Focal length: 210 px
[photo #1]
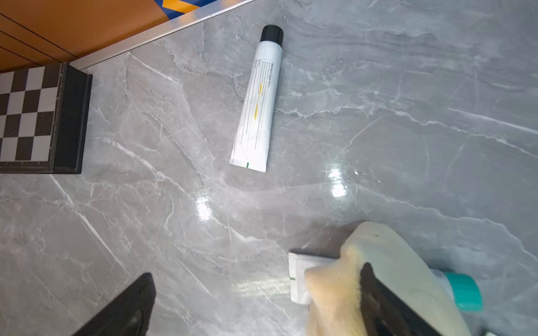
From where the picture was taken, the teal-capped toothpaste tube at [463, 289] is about 191 millimeters away.
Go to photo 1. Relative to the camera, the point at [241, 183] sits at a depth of 268 millimeters.
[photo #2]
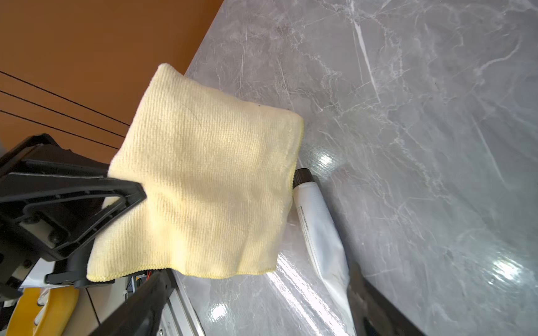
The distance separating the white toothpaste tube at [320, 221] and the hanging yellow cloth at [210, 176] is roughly 137 millimeters.
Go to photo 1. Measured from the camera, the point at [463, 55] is 235 millimeters away.
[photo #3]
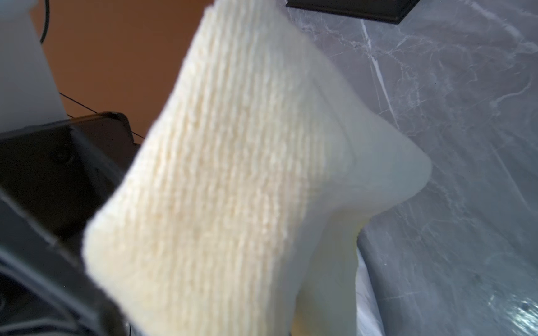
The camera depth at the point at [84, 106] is 492 millimeters.
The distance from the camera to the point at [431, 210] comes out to 228 millimeters.
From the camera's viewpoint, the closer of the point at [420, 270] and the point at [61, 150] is the point at [61, 150].
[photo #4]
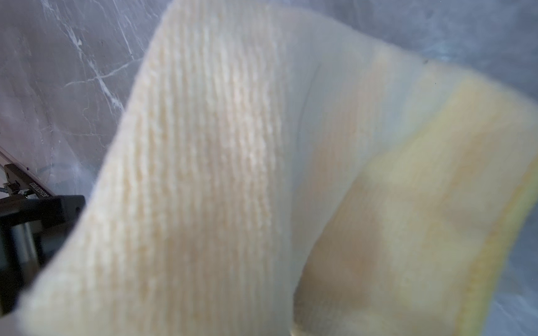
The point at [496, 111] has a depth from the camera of 79 millimeters.
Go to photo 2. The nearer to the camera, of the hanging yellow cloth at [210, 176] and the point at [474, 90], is the hanging yellow cloth at [210, 176].
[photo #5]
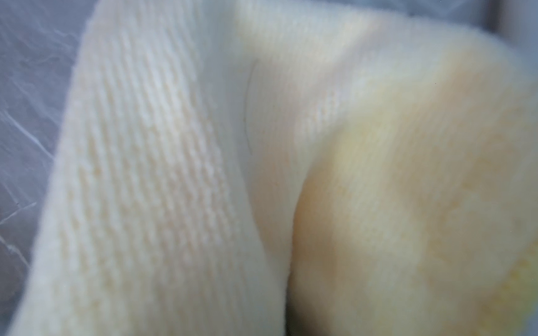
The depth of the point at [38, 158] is 133 millimeters.
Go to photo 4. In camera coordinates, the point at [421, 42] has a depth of 90 millimeters.
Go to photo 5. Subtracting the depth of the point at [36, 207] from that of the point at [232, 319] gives -94 millimeters.
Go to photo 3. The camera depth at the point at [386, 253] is 234 millimeters.
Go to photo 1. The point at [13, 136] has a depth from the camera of 308 millimeters.
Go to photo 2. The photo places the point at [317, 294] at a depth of 241 millimeters.
